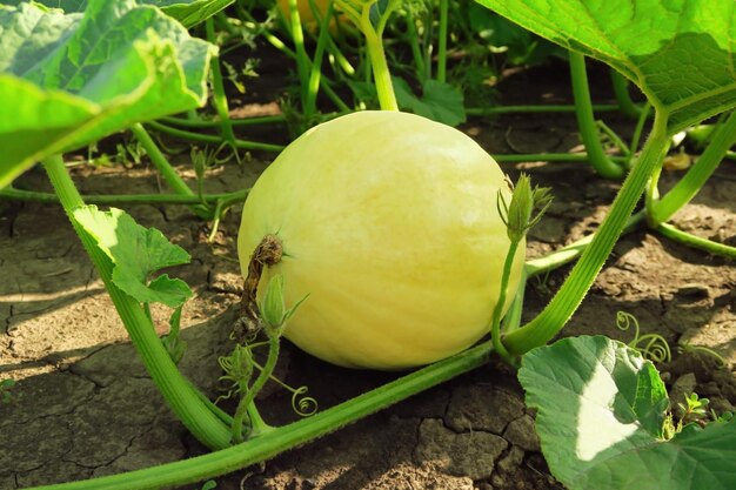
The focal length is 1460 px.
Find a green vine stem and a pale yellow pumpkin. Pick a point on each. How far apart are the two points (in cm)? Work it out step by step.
Green vine stem: at (142, 329), depth ≈ 118.7 cm
Pale yellow pumpkin: at (383, 239), depth ≈ 123.2 cm
Offset in the image plane ≈ 21.0 cm
Depth offset = 123.2 − 118.7 = 4.5 cm
Distance = √(offset in the image plane² + depth offset²) = √(21.0² + 4.5²) = 21.5 cm
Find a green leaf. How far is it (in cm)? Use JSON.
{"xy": [136, 255], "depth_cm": 118.3}
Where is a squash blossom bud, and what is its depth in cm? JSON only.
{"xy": [520, 209], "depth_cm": 113.5}
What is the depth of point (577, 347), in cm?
114.7
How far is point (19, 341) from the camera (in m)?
1.379
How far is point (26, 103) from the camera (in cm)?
77.7
